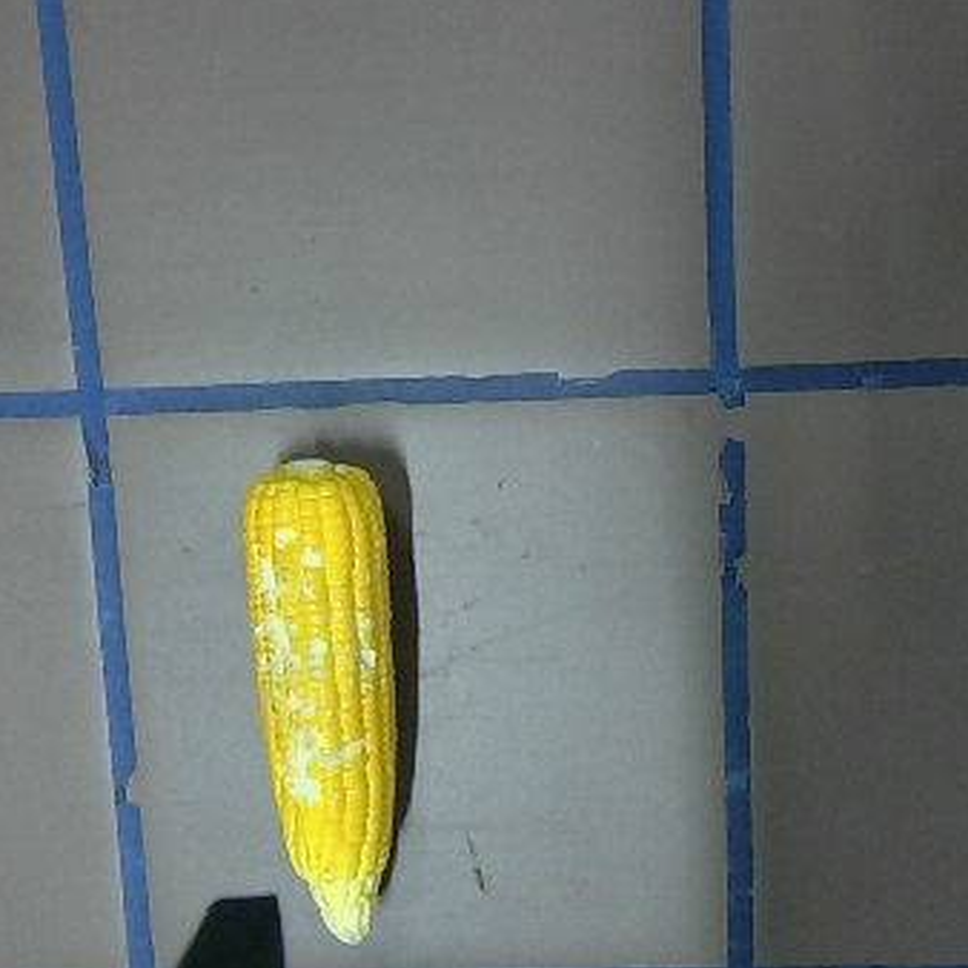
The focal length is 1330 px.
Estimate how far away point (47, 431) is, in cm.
49.7
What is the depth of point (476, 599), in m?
0.50
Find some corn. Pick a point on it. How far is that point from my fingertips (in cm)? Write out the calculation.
Where the fingertips would meet: pixel (677, 922), depth ≈ 16.0 cm
Corn: pixel (316, 514), depth ≈ 45.3 cm
Ahead = object depth - fingertip depth = 45.3 - 16.0 = 29.3 cm
Right of the fingertips ≈ -10.1 cm
Down from the fingertips ≈ -3.4 cm
Distance = √(ahead² + right² + down²) = √(29.3² + (-10.1)² + (-3.4)²) = 31.2 cm
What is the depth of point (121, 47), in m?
0.47
